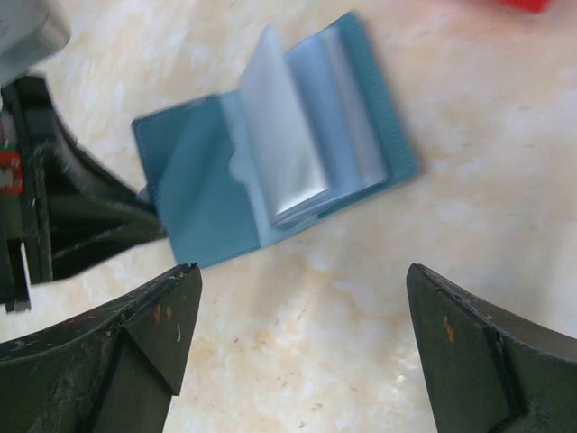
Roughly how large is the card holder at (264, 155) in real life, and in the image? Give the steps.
Real size ≈ 15.1 cm
Edge pixels: (147, 188), (384, 87)
Size in the image = √((384 − 147)² + (188 − 87)²) = 258 px
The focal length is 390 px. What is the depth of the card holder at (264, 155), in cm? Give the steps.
Depth = focal length × real size ÷ size in the image = 390 × 15.1 ÷ 258 = 22.8 cm
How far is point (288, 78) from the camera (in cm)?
20.2
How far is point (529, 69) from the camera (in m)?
0.178
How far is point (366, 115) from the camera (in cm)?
20.4
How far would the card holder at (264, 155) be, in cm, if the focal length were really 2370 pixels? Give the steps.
Depth = focal length × real size ÷ size in the image = 2370 × 15.1 ÷ 258 = 138.7 cm
